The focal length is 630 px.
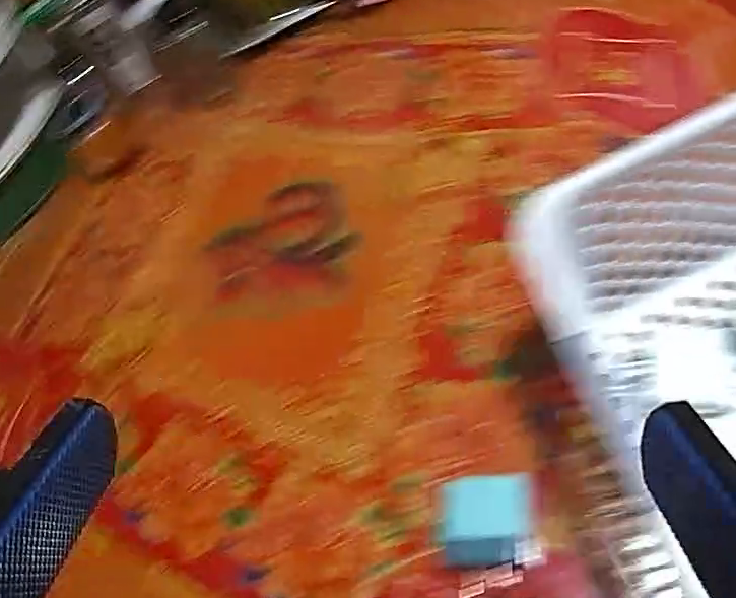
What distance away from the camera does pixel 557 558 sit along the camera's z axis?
31.0 centimetres

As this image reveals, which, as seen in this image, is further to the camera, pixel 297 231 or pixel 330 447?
pixel 297 231

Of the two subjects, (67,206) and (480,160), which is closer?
(480,160)

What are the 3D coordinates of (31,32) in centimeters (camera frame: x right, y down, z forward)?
(-38.2, -28.7, 58.1)

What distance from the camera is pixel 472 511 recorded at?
0.311m

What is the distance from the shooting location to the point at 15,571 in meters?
0.079

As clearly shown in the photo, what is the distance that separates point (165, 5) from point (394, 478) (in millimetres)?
483

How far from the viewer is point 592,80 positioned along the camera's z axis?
46.0 cm

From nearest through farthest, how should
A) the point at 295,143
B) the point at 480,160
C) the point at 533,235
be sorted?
the point at 533,235, the point at 480,160, the point at 295,143

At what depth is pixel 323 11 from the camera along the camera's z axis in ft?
2.007

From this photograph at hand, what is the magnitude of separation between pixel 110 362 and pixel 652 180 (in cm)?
41.8

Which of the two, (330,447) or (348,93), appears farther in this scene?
(348,93)

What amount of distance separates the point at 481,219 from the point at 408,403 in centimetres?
14.1

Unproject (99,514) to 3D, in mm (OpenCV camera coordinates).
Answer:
(-196, 163, 412)

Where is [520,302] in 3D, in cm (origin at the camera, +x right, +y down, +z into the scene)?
(9.8, 0.3, 39.4)

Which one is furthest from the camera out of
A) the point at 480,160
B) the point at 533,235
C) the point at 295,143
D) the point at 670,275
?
the point at 295,143

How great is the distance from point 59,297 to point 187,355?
17.6 cm

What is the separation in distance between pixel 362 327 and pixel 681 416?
12.88 inches

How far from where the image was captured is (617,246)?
30.7 centimetres

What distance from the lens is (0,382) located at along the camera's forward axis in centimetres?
50.9

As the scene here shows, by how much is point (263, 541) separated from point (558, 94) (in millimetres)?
396

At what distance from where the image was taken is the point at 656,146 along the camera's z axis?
0.261m

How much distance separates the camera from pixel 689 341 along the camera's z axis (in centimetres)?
32.8
